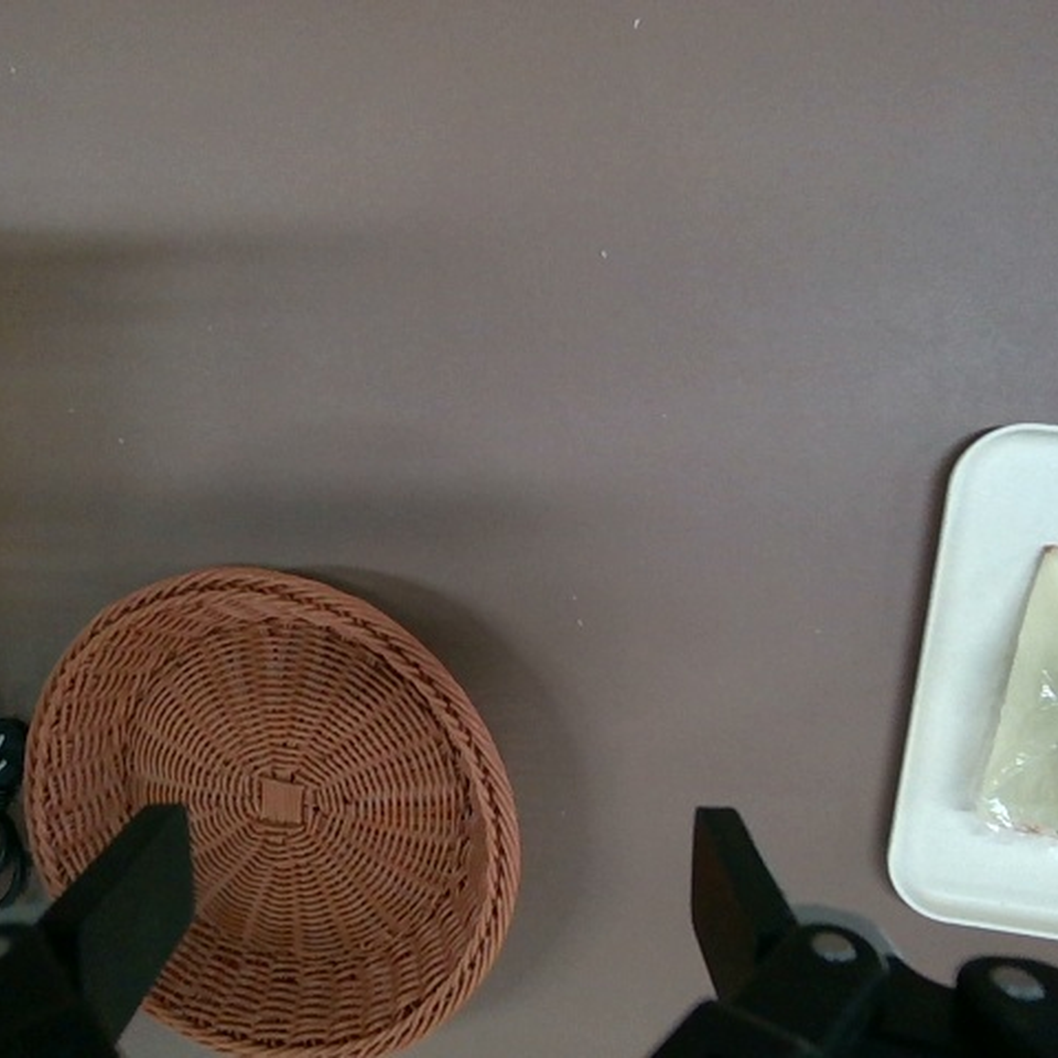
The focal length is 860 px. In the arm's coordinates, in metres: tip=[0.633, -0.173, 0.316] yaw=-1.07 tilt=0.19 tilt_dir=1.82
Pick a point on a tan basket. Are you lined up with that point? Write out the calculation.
Tan basket: at (250, 695)
Where the gripper would land: (591, 566)
Error right in the picture ≈ -0.198 m
Error up in the picture ≈ -0.076 m
Picture right, in the arm's axes = (cos(yaw), sin(yaw)) = (cos(-1.07), sin(-1.07)) = (0.480, -0.877)
Picture up, in the arm's axes = (-sin(yaw), cos(yaw)) = (0.877, 0.480)
Move = error right · picture right + error up · picture up = -0.198 · (0.480, -0.877) + (-0.076) · (0.877, 0.480) = (-0.162, 0.137) m
Goal = tip + move = (0.633, -0.173) + (-0.162, 0.137) = (0.471, -0.036) m
Length of the move = √((-0.162)² + 0.137²) = 0.212 m
Lined up (within 0.02 m)? 0.212 ≥ 0.02, so no
